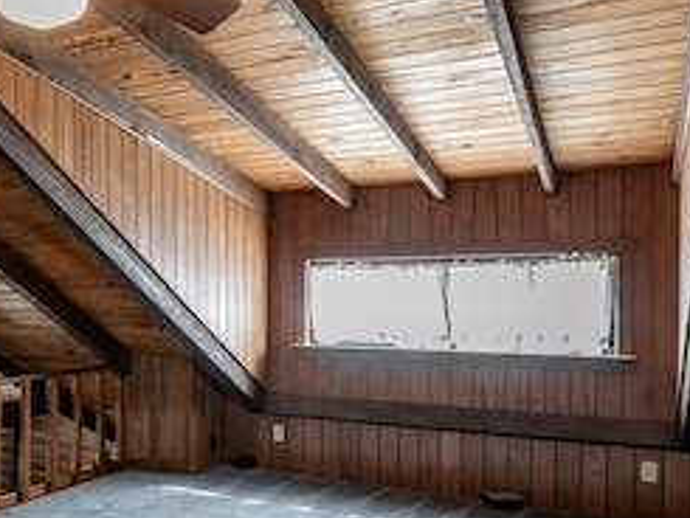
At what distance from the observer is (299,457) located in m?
5.70

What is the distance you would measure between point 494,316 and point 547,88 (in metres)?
1.84

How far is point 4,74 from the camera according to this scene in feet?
11.0

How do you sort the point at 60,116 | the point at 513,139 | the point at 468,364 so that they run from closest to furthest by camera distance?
the point at 60,116 → the point at 513,139 → the point at 468,364

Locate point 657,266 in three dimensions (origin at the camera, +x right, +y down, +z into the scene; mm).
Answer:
(1683, 78, 4918)

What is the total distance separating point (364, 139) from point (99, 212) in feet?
5.01

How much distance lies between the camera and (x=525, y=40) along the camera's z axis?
3.30 metres

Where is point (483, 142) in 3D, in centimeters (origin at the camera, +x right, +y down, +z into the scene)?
(68, -60, 453)

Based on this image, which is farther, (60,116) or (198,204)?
(198,204)

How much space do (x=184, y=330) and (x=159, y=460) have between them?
4.34ft

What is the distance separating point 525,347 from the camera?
5.20 meters

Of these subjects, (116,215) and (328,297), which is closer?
(116,215)

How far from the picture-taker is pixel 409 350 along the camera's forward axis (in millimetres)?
5406

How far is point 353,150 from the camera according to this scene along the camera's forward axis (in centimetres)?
469

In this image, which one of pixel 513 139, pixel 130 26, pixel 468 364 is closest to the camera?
pixel 130 26

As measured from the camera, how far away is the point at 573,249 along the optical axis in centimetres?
503

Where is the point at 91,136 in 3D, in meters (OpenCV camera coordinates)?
(-1.34, -0.64, 3.91)

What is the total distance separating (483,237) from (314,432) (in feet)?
5.94

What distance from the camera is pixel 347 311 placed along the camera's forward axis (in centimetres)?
559

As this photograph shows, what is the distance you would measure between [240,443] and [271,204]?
1.86 meters

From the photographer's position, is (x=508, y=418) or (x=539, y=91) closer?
(x=539, y=91)

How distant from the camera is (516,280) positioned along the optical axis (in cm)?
522

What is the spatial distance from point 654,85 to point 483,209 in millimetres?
1585
